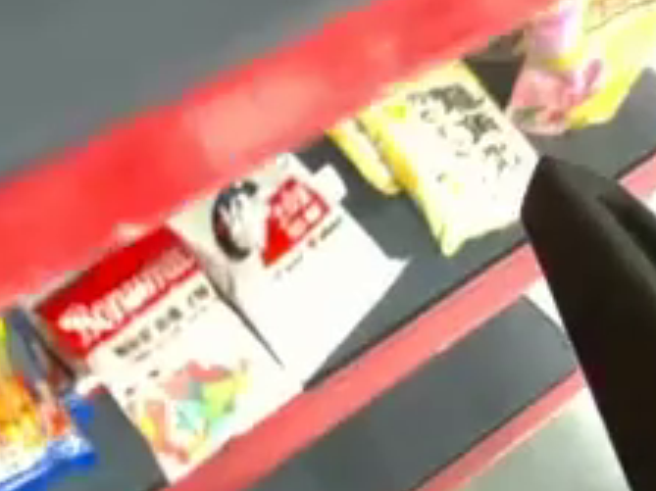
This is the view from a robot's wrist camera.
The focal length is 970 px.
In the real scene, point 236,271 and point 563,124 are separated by 37.4 cm, point to point.
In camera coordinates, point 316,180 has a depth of 82.1 cm.
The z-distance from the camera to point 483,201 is 86.7 cm.
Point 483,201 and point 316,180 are 14.5 cm apart.
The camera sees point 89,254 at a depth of 33.5 cm.
